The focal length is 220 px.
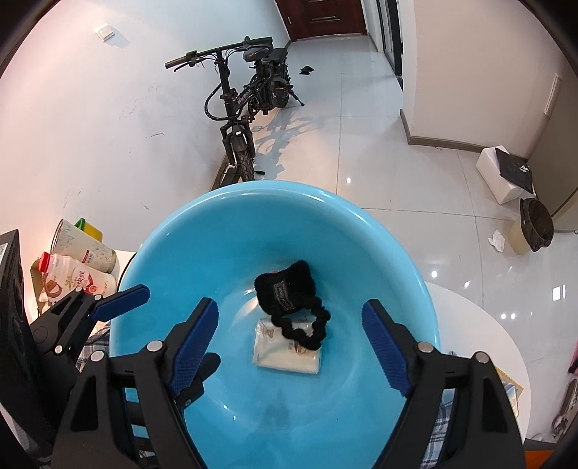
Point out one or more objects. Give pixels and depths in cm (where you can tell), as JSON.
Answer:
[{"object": "bin", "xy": [535, 224]}, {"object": "checked cloth", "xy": [90, 350]}, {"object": "black bicycle", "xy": [246, 105]}, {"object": "paper cup", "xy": [83, 245]}, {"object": "big blue basin", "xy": [379, 249], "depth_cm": 14.0}, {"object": "black fuzzy hair tie", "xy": [289, 289]}]

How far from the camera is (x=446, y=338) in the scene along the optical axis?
0.616ft

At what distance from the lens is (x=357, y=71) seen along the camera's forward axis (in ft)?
5.28

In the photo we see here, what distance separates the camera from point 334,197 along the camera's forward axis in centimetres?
16.4

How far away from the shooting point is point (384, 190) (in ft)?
3.47

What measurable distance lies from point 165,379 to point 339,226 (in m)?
0.14

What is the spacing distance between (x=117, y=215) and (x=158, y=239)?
2.665 ft

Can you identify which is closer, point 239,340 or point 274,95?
point 239,340

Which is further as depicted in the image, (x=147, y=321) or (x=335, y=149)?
(x=335, y=149)

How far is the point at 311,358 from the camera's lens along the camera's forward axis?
205 mm

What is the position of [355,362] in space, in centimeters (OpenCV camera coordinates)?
(7.0, 12.6, 20.0)

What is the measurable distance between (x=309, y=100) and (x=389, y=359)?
193.5 cm

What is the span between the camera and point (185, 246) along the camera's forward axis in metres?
0.22

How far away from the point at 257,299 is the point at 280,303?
3.6 cm

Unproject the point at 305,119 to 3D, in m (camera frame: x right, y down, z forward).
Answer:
(0.123, -0.905, 1.465)

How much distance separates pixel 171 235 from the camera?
208mm

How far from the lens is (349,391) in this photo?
0.611 feet

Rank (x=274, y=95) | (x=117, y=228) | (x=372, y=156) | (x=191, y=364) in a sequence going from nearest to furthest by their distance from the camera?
1. (x=191, y=364)
2. (x=117, y=228)
3. (x=372, y=156)
4. (x=274, y=95)
